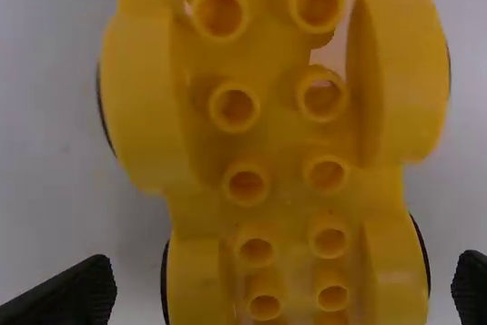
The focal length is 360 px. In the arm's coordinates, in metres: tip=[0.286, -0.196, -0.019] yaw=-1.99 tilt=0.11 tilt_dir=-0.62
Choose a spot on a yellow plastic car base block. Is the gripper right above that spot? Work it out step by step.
Yellow plastic car base block: at (274, 149)
Where the gripper would land: (285, 272)
Error right in the image ≈ -0.002 m
Error up in the image ≈ 0.039 m
Image right, in the arm's axes = (cos(yaw), sin(yaw)) = (cos(-1.99), sin(-1.99)) = (-0.407, -0.913)
Image up, in the arm's axes = (-sin(yaw), cos(yaw)) = (0.913, -0.407)
Move = error right × image right + error up × image up = -0.002 × (-0.407, -0.913) + 0.039 × (0.913, -0.407) = (0.036, -0.014) m
Target = tip + move = (0.286, -0.196) + (0.036, -0.014) = (0.322, -0.210) m
Distance to move = √(0.036² + (-0.014)²) = 0.039 m
Lined up (within 0.02 m)? 0.039 ≥ 0.02, so no
